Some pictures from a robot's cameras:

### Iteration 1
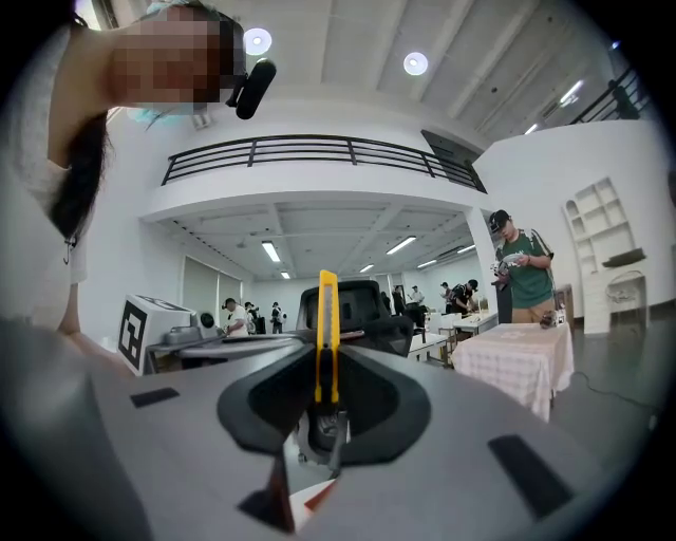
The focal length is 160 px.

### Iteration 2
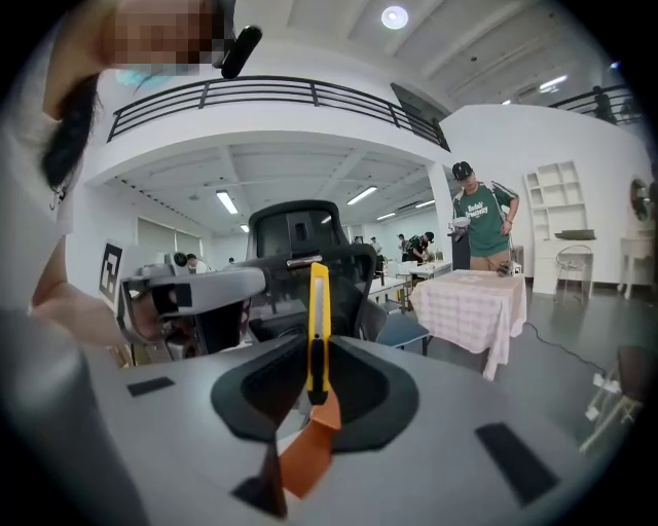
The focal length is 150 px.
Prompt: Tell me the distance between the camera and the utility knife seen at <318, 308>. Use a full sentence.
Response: From the lens, the utility knife seen at <318, 308> is about 0.11 m away.

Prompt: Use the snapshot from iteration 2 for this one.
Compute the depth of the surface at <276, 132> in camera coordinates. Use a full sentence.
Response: Seen from the camera, the surface at <276, 132> lies at a depth of 1.30 m.

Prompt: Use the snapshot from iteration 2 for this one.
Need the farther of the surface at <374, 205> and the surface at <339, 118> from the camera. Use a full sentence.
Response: When the surface at <374, 205> and the surface at <339, 118> are compared by camera distance, the farther is the surface at <374, 205>.

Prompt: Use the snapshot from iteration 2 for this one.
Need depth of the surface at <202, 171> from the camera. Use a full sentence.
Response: The estimated depth of the surface at <202, 171> from the camera is 1.80 m.

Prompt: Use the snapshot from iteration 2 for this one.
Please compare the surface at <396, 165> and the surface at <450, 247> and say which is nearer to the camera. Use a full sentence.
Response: Comparing the surface at <396, 165> and the surface at <450, 247>, the smaller distance from the camera belongs to the surface at <450, 247>.

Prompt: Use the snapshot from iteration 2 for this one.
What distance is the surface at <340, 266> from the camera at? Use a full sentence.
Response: The camera's distance to the surface at <340, 266> comes out to 0.46 m.

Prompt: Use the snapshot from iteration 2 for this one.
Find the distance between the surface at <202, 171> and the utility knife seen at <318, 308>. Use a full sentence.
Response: Between the surface at <202, 171> and the utility knife seen at <318, 308>, the distance is 2.90 m.

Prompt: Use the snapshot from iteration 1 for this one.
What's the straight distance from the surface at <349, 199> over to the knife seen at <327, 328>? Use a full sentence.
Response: A straight line from the surface at <349, 199> to the knife seen at <327, 328> would be 2.06 m long.

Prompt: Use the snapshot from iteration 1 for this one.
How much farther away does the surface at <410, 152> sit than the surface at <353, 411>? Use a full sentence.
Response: The camera's distance to the surface at <410, 152> is greater than its distance to the surface at <353, 411> by 2.40 m.

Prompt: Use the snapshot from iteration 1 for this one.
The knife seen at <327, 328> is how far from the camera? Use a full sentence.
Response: Seen from the camera, the knife seen at <327, 328> lies at a depth of 0.11 m.

